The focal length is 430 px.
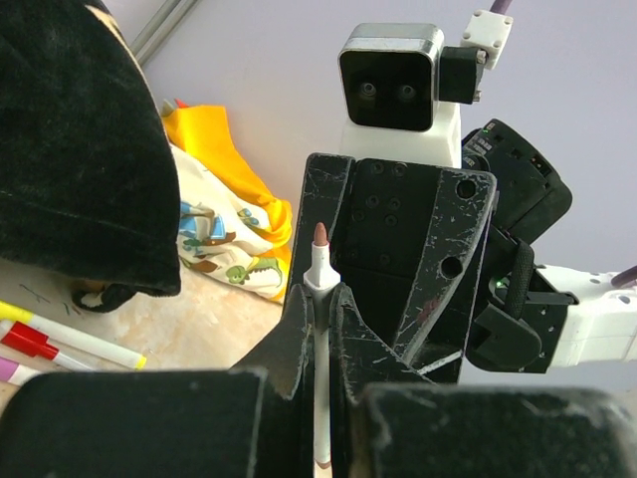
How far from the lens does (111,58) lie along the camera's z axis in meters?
0.280

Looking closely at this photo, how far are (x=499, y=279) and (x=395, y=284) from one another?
0.115 meters

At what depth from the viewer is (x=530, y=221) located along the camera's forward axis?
0.259 metres

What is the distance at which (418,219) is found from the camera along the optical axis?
7.13 inches

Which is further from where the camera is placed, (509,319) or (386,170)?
(509,319)

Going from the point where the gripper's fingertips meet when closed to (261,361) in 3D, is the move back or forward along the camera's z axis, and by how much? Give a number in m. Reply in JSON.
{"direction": "back", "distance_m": 0.068}

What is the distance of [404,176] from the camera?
0.610 ft

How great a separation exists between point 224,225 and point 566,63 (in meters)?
0.515

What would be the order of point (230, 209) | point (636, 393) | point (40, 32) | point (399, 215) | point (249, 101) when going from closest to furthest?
point (399, 215), point (40, 32), point (636, 393), point (230, 209), point (249, 101)

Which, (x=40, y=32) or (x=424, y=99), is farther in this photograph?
(x=40, y=32)

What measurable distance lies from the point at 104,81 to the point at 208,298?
0.281 metres

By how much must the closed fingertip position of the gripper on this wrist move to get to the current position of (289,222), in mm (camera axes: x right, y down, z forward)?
(-44, -43, 468)

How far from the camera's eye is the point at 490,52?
18.7 cm

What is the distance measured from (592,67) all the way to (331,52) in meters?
0.377

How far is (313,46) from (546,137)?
0.386 meters

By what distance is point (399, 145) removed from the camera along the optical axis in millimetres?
205

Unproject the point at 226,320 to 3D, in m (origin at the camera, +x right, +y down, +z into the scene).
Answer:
(-0.106, 0.093, 0.495)

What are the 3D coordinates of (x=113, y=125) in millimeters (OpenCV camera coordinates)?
(-127, -70, 268)

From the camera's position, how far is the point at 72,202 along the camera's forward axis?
261 mm

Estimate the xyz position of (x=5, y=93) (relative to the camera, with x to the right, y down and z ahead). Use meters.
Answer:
(-0.151, -0.070, 0.207)

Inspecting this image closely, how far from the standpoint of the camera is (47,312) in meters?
0.324

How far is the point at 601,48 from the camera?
1.875 feet

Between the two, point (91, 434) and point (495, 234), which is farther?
point (495, 234)

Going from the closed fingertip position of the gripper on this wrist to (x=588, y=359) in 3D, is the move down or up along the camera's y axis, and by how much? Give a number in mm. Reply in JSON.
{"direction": "down", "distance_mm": 64}

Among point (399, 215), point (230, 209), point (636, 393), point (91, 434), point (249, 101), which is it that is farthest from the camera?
point (249, 101)

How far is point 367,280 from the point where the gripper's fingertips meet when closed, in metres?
0.045

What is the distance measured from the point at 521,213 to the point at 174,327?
0.327m
